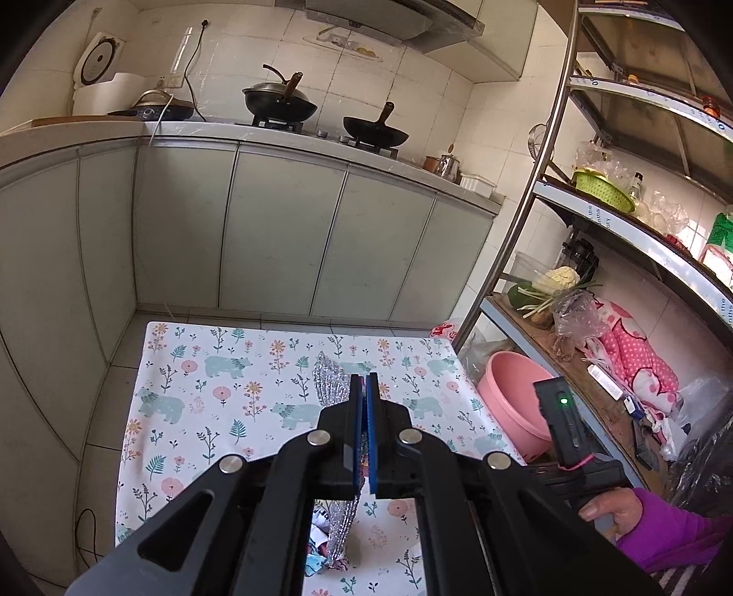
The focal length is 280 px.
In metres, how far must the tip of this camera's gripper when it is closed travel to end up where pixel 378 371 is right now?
0.304

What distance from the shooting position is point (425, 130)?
1414mm

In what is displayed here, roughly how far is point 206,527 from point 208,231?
1035mm

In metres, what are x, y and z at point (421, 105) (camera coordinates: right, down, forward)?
(0.333, -1.212, 1.313)

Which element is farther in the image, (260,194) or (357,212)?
(357,212)

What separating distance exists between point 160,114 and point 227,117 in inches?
23.32

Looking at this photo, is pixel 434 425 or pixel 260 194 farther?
pixel 260 194

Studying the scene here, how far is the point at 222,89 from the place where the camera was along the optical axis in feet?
3.134

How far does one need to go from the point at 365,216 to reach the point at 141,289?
37.66 inches

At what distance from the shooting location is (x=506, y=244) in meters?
0.738

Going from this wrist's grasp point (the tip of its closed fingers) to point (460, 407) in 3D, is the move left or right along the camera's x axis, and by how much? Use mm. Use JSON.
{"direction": "right", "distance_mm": 151}

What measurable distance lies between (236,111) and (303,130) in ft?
1.273

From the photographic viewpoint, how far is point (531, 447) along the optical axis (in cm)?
36.8

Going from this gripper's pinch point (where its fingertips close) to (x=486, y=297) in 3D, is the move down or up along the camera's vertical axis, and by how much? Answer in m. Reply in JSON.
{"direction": "up", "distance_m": 0.078}

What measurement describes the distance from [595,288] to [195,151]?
1458 mm

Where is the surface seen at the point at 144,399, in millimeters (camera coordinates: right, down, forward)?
(-250, 100, 238)

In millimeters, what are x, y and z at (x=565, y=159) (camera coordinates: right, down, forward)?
(867, -656, 854)

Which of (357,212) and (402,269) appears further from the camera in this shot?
(402,269)

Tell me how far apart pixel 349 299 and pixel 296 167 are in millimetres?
612

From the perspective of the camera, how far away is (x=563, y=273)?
65.5cm

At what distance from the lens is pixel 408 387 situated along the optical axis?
419 mm

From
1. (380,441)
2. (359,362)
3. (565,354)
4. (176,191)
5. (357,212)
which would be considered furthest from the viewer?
(357,212)

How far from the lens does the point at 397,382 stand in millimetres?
422

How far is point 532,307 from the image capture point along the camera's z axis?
0.692m

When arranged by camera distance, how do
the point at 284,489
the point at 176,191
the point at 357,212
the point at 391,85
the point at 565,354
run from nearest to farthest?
the point at 284,489, the point at 565,354, the point at 176,191, the point at 357,212, the point at 391,85

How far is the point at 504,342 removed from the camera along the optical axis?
84.4 cm

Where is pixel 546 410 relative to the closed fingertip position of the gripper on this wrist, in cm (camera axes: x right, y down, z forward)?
(14.5, 4.3, 5.0)
